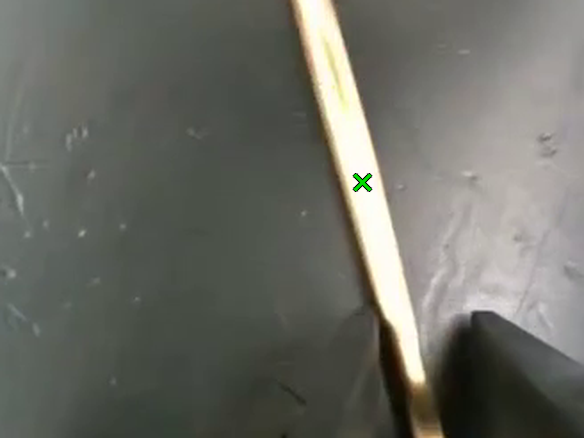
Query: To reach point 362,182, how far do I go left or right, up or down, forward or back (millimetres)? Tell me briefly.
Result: About 12mm to the left, 30mm up and 1mm back.
